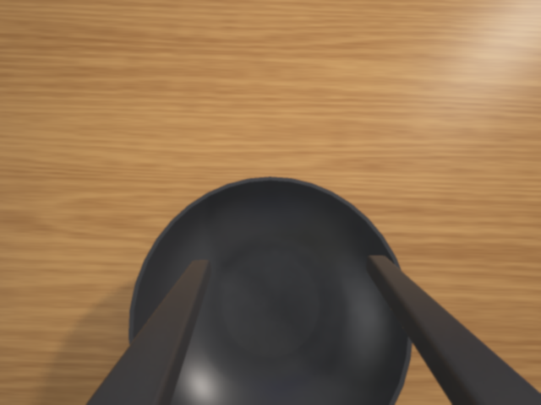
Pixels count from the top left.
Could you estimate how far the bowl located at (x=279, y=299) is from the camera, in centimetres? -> 21.9
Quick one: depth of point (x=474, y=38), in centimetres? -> 30.5
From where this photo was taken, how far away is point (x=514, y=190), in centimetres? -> 25.3
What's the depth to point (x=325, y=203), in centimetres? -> 20.9
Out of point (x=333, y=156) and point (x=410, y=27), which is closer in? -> point (x=333, y=156)
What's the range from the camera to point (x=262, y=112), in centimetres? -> 27.3
